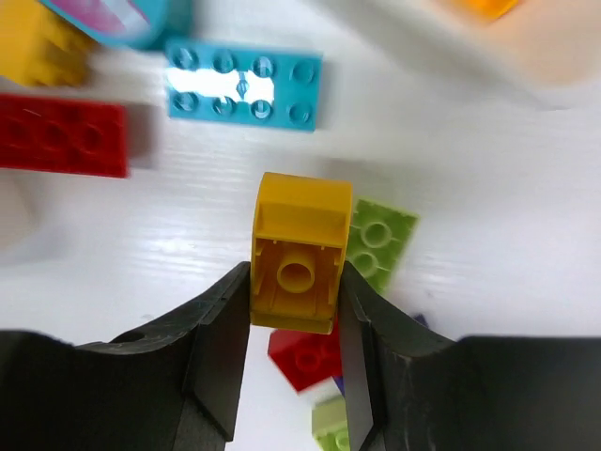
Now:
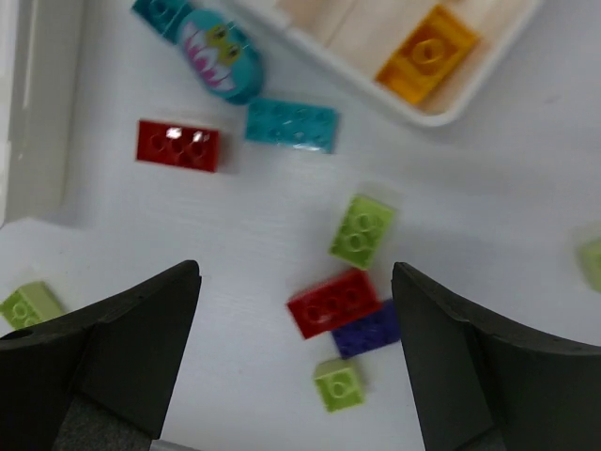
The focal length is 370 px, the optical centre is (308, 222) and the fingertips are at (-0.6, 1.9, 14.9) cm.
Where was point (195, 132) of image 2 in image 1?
[82, 108]
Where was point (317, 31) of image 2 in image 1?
out of view
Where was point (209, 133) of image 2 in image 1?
[108, 110]
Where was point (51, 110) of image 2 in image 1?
out of view
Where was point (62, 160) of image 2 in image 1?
out of view
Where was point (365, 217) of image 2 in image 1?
[378, 226]
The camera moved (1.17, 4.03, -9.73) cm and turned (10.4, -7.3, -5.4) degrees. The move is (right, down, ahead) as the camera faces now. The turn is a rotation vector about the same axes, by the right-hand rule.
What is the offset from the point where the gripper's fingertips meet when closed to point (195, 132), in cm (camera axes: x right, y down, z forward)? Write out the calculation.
Same point in image 1: (82, 108)
Lens distortion: small
Corrected for the turn = (82, 108) rotated by (-10.4, 7.3, 5.4) degrees = (157, 167)
Disparity in x = 157 - 195 = -38 px
Pixels from centre = 157 - 308 = -151 px
Depth = (focal length · move right - pixels from centre · move ahead) / disparity = (370 · 1.17 - (-151) · (-9.73)) / (-38) = (432.9 - 1469.23) / (-38) = -1036.33 / (-38) = 27.3 cm
Right of the camera = (x - centre x) · depth / focal length = (195 - 308) · 27.3 / 370 = -8.3 cm
Down from the camera = (y - centre y) · depth / focal length = (132 - 222) · 27.3 / 370 = -6.6 cm
From the fingertips = (right, down, depth) - fingertips = (-8.3, -6.6, 27.3) - (-0.6, 1.9, 14.9) = (-7.7, -8.5, 12.4) cm
Would closing now pinch that exact spot? no
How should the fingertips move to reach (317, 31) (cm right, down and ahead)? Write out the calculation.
Same point in image 1: out of view, so can't triangulate
Estimated depth ≈ 26.4 cm
Right of the camera ≈ 0.6 cm
Down from the camera ≈ -13.8 cm
From the fingertips = (right, down, depth) - fingertips = (0.6, -13.8, 26.4) - (-0.6, 1.9, 14.9) = (1.2, -15.7, 11.5) cm
Would closing now pinch that exact spot? no
